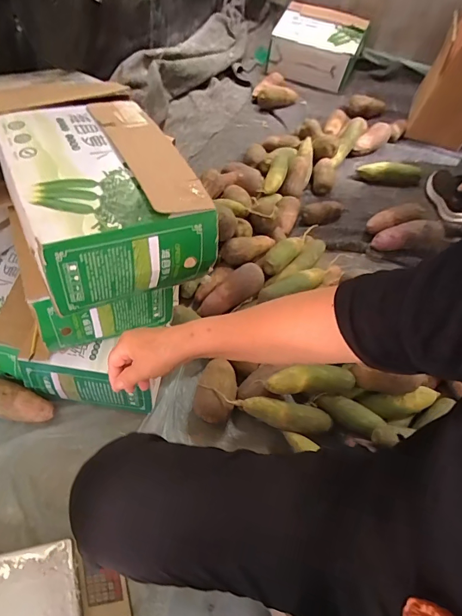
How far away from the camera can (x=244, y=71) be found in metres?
2.051

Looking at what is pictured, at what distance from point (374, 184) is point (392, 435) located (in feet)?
3.473

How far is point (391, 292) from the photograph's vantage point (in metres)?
0.343

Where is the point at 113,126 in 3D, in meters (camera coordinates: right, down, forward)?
(-0.206, -0.286, 0.690)

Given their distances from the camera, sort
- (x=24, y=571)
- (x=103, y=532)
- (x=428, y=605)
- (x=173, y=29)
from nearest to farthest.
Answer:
(x=428, y=605) < (x=103, y=532) < (x=24, y=571) < (x=173, y=29)

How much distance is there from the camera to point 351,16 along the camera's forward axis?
2081mm

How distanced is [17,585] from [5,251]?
727 mm

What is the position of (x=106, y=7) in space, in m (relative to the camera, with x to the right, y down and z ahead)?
(-0.469, -1.017, 1.558)

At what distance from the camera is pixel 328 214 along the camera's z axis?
1.349 m

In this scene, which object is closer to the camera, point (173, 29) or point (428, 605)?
point (428, 605)

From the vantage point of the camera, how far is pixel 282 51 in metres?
1.990

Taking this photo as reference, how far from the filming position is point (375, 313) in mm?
357

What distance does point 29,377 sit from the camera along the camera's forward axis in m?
0.702

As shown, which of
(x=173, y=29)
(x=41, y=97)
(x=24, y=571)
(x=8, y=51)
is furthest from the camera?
(x=173, y=29)

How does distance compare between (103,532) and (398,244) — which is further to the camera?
(398,244)

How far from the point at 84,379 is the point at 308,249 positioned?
67.1 centimetres

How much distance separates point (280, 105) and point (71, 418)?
159.0 cm

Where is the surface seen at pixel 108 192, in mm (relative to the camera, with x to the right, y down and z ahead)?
(-182, -154, 569)

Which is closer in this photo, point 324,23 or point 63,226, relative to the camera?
point 63,226

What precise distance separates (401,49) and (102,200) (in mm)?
2056

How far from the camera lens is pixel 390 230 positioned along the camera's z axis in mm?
1265

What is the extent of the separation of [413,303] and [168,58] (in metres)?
1.714

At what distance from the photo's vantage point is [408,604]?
0.240 meters
